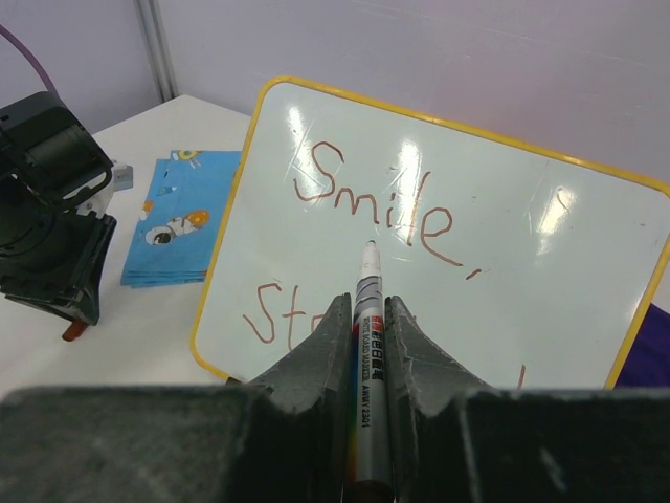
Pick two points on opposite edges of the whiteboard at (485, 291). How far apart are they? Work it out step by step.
Actual size ≈ 34.5 cm
Edges: (224, 216), (634, 334)
Size in pixels = √((634 − 224)² + (334 − 216)²) = 427 px
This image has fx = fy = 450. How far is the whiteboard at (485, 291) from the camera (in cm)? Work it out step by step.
Distance from the camera = focal length × actual size ÷ size in pixels = 450 × 34.5 ÷ 427 = 36.4 cm
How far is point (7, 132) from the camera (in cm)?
32.4
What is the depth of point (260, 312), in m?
0.404
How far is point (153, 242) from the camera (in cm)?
58.1
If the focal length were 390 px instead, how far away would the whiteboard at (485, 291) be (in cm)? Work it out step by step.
Distance from the camera = focal length × actual size ÷ size in pixels = 390 × 34.5 ÷ 427 = 31.5 cm
